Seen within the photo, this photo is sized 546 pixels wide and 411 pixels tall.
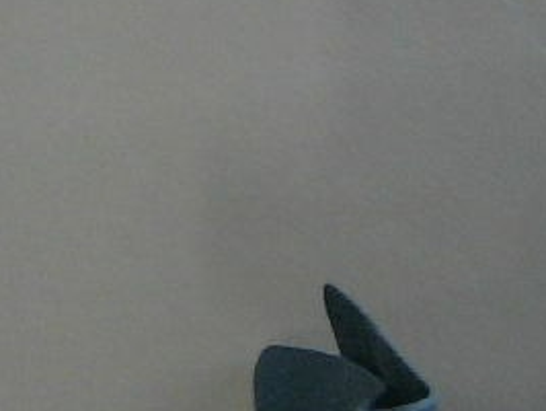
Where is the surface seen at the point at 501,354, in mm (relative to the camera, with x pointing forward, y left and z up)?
(235, -56, -36)

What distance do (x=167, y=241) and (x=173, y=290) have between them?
0.046 feet

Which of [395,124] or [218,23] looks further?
[218,23]

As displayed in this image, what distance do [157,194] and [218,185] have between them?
0.065ft

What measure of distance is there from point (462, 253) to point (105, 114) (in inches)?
4.46

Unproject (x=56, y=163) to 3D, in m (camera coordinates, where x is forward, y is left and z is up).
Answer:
(0.290, 0.065, 0.013)

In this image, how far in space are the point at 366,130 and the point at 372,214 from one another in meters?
0.02

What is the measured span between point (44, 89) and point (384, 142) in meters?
0.11

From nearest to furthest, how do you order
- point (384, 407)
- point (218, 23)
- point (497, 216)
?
point (384, 407) < point (497, 216) < point (218, 23)

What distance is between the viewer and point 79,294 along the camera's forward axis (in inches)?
11.30

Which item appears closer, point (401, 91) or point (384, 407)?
point (384, 407)

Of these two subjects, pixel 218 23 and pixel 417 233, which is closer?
pixel 417 233

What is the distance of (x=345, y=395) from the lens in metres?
0.20

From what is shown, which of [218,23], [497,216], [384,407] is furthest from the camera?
[218,23]

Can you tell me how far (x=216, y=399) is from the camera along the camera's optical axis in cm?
26.9

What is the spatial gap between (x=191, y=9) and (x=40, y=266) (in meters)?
0.09

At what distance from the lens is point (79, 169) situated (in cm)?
28.7

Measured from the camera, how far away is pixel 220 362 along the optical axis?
0.27 m

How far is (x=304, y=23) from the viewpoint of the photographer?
0.26 metres

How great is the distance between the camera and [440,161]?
9.48 inches

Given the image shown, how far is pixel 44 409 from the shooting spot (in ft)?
0.96

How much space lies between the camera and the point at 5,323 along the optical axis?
0.979ft

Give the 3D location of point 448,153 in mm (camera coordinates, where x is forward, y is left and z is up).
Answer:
(240, -45, 13)
